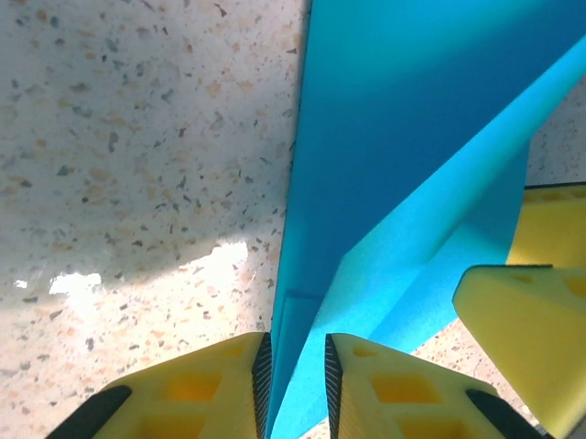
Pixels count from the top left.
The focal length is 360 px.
Q: Camera distance of pixel column 431, row 287 in centimetres?
A: The camera depth at pixel column 431, row 287 is 13.8cm.
Q: Give me the depth of pixel column 293, row 19. Measure in centimetres.
A: From the lens, pixel column 293, row 19 is about 9.7cm away.
Q: need distance pixel column 132, row 345 to pixel column 431, row 287
Measure in centimetres.
A: The vector from pixel column 132, row 345 to pixel column 431, row 287 has a length of 10.9cm.
Q: Need depth of pixel column 177, row 174 from the camera. Measure in centimetres.
A: From where the picture was taken, pixel column 177, row 174 is about 10.0cm away.
Q: From this vantage point, how far off is pixel column 132, row 345 in centimetres?
A: In camera coordinates, pixel column 132, row 345 has a depth of 11.4cm.
Q: I want to know how far pixel column 576, row 203 is from the camera. Measure in centimetres.
A: The distance between the lens and pixel column 576, row 203 is 13.0cm.
Q: Compute the depth of pixel column 257, row 202 in camera coordinates. Measure in centimetres.
A: The camera's distance to pixel column 257, row 202 comes out to 11.3cm.
